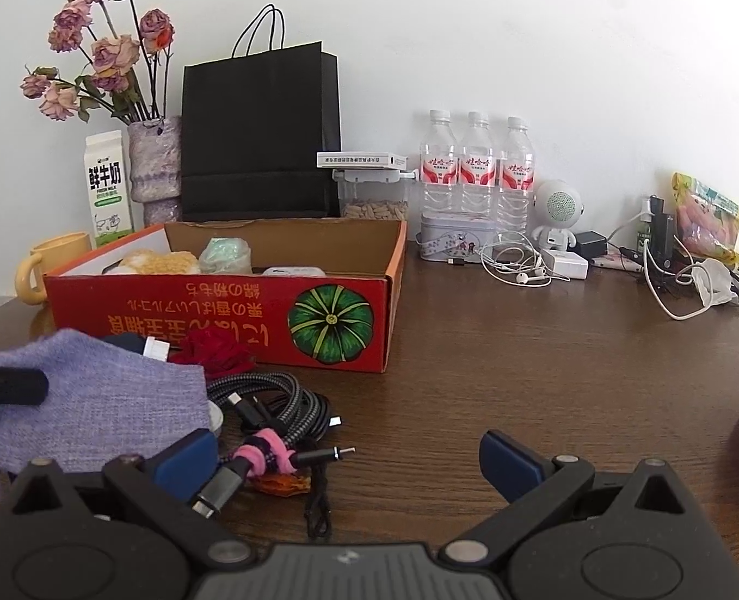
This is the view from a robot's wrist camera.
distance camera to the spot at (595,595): 3.8 cm
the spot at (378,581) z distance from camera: 4.6 cm
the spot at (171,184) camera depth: 62.0 cm
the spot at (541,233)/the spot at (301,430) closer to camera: the spot at (301,430)
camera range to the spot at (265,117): 56.1 cm
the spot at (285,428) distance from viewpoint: 18.4 cm
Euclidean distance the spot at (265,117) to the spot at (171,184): 20.6 cm
